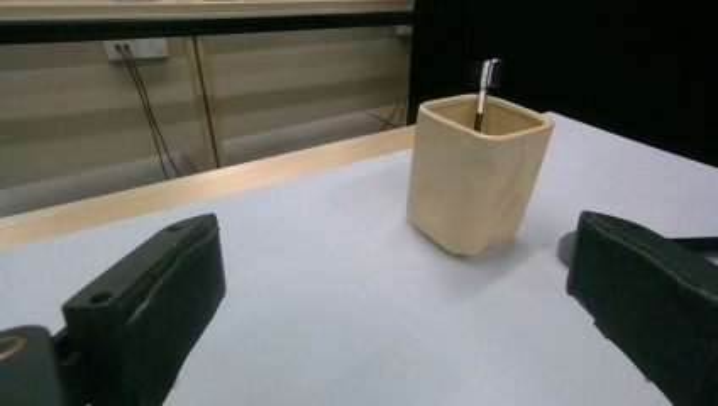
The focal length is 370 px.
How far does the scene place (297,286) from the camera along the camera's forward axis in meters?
0.267

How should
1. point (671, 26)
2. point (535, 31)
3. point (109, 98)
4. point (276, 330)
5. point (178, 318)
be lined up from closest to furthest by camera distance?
point (178, 318) → point (276, 330) → point (671, 26) → point (535, 31) → point (109, 98)

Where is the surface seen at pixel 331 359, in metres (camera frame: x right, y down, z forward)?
(-0.017, 0.093, 0.220)

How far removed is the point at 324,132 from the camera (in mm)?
1930

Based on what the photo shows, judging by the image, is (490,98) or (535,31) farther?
(535,31)

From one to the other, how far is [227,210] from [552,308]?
0.279 meters

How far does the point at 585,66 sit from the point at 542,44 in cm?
14.9

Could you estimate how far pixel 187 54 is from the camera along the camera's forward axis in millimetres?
1241

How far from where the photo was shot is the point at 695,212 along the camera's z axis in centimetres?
37.5

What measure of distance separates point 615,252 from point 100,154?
1480 millimetres

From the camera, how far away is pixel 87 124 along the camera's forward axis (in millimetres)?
1157

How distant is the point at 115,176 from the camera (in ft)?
4.221

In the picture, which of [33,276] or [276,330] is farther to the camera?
[33,276]

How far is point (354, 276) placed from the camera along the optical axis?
278 mm

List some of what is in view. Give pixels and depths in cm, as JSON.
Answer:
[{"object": "cream square cup", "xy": [476, 173], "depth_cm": 25.1}, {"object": "thin black-handled brush", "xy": [483, 92], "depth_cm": 30.7}]

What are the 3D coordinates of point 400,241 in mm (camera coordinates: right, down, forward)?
(35, 32, 314)

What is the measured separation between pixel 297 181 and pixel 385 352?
0.703 feet

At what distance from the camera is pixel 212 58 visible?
1304 millimetres
